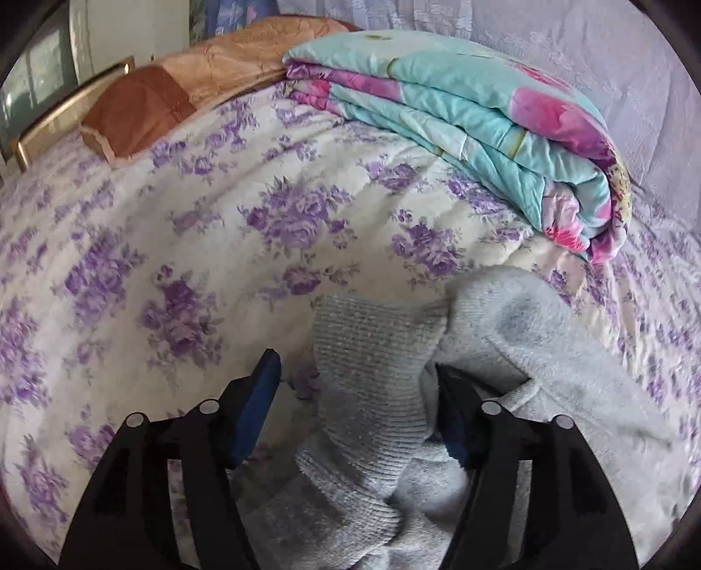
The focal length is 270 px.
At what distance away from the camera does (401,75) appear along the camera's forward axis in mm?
207

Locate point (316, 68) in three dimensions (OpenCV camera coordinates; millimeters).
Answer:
(-39, -274, 254)

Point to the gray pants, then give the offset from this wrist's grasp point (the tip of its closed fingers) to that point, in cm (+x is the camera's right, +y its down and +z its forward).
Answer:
[373,377], offset (0.8, -0.7, -5.0)

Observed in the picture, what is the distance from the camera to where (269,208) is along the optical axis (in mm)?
173

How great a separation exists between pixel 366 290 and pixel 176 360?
0.111 m

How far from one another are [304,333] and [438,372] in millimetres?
70

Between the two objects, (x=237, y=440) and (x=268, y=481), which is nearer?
(x=237, y=440)

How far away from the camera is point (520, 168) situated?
189mm

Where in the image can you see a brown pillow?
(145, 110)

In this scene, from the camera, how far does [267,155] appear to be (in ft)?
0.682

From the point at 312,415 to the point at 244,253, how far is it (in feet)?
0.328

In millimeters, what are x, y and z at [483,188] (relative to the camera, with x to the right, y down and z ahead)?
(124, -91, 213)

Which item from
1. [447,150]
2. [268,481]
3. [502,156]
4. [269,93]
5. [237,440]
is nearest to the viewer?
[237,440]

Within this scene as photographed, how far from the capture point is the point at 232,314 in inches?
5.25

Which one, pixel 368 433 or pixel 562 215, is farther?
pixel 562 215

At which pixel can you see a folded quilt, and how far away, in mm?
(482, 132), 194 mm

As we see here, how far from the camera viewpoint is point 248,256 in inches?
6.00

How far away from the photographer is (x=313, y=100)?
0.276 meters

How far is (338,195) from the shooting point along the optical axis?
0.186 metres

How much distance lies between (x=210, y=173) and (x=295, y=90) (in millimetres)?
198
